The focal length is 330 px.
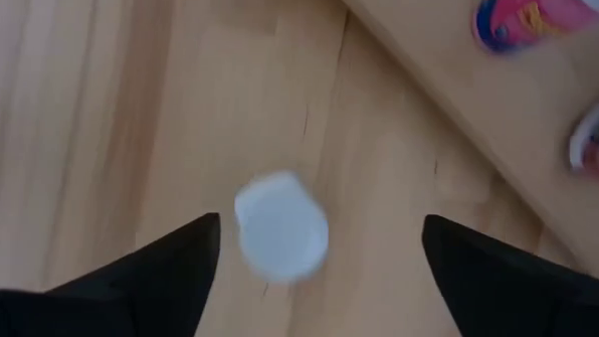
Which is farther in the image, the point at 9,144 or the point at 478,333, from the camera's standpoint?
the point at 9,144

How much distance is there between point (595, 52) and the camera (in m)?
0.20

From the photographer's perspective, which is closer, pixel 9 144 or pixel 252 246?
pixel 252 246

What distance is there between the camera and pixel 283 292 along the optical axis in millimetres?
224

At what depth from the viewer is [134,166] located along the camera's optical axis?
0.685 ft

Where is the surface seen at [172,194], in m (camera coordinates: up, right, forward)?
(-0.017, -0.083, 0.212)

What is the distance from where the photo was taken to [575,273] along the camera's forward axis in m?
0.07

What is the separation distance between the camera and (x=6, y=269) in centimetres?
19.9

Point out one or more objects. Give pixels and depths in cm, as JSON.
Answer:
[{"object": "small white bottle", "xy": [280, 230], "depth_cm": 14.3}]

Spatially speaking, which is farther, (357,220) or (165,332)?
(357,220)

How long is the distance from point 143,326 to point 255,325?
179mm

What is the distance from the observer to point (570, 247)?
0.21 meters

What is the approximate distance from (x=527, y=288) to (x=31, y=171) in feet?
0.83

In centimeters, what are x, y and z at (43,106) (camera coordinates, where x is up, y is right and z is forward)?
(3.9, -15.9, 20.1)

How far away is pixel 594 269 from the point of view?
20.8cm

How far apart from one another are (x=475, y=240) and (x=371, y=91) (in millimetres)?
164

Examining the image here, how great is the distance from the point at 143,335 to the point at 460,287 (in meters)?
0.08

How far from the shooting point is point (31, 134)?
20.0 centimetres
